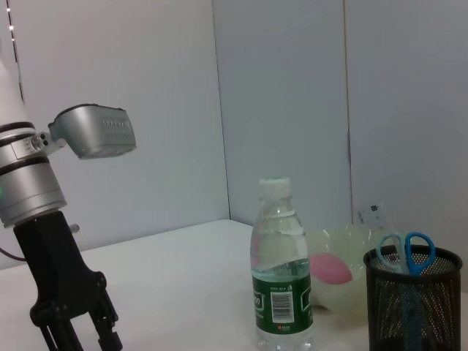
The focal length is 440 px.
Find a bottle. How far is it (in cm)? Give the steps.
Position in the image: (278, 244)
Edges: (251, 266), (308, 263)
Size in the image = sqrt((308 - 251)**2 + (266 - 263)**2) = 57 px
Actual size ~ 5.6 cm
Depth = focal length * actual size / size in the image = 440 * 5.6 / 57 = 43.2 cm
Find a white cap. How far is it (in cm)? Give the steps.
Position in the image: (273, 188)
Edges: (259, 188), (291, 188)
Size in the image = 291 - 259 = 32 px
Actual size ~ 3.0 cm
Depth = focal length * actual size / size in the image = 440 * 3.0 / 32 = 41.2 cm
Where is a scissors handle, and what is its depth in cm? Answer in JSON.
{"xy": [414, 268], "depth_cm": 40.9}
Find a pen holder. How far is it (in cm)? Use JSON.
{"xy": [413, 310], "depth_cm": 37.5}
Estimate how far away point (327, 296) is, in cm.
49.5
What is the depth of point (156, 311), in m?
0.577
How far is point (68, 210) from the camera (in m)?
0.852
